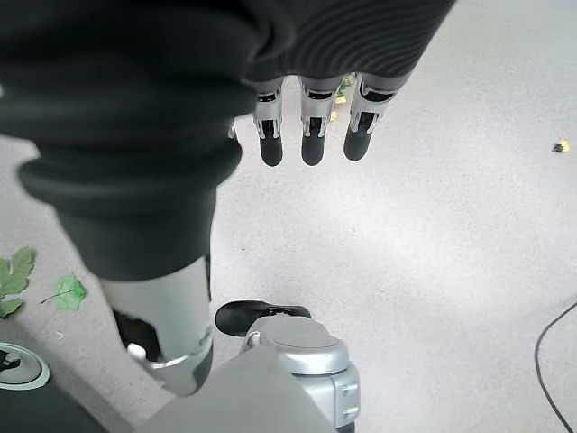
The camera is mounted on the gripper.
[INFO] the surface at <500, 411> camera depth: 52 centimetres
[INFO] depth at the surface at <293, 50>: 8 centimetres
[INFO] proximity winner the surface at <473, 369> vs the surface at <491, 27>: the surface at <473, 369>
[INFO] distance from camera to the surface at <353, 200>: 60 centimetres
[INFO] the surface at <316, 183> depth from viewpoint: 62 centimetres
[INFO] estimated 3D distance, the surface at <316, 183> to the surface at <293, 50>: 55 centimetres
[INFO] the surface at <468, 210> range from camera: 59 centimetres
